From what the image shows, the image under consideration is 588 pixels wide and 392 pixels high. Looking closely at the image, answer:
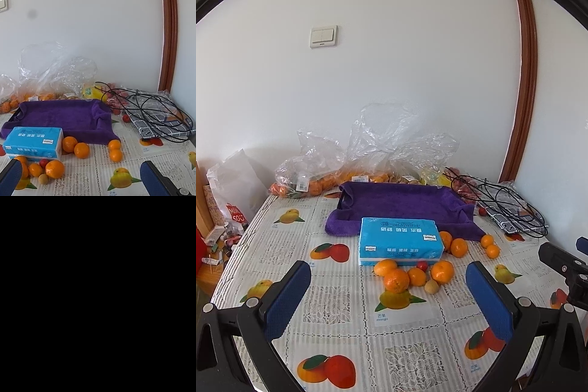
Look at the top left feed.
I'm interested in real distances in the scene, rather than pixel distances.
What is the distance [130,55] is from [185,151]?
0.491 m

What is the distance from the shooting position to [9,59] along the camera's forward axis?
57.3 cm

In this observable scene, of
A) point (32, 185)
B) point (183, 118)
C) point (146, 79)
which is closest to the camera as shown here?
point (32, 185)

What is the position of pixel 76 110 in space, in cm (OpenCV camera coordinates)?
(-8.9, 4.8, 55.4)

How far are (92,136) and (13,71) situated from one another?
530 mm

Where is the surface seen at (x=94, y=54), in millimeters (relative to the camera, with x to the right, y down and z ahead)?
(-11, -206, 634)

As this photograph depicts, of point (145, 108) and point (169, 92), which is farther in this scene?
point (169, 92)

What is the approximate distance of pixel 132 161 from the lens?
1.079ft

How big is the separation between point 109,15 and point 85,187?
656mm

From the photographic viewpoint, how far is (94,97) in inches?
23.12

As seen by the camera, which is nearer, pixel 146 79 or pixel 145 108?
pixel 145 108

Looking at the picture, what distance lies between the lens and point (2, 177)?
6.4 cm

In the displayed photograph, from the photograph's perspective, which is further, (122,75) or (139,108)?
(122,75)

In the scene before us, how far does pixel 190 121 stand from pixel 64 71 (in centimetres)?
54.7

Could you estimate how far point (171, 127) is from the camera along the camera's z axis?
440 mm

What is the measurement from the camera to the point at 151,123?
1.476 feet

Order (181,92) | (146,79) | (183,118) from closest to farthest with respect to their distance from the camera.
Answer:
(183,118)
(181,92)
(146,79)

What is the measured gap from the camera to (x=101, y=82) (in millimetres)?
700

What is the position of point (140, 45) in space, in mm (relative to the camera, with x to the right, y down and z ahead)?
(215, -266, 637)

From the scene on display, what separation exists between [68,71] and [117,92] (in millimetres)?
233

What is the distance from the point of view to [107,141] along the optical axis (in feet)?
1.267

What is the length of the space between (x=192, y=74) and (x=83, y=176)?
58.5 centimetres

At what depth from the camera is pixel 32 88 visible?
54.7cm
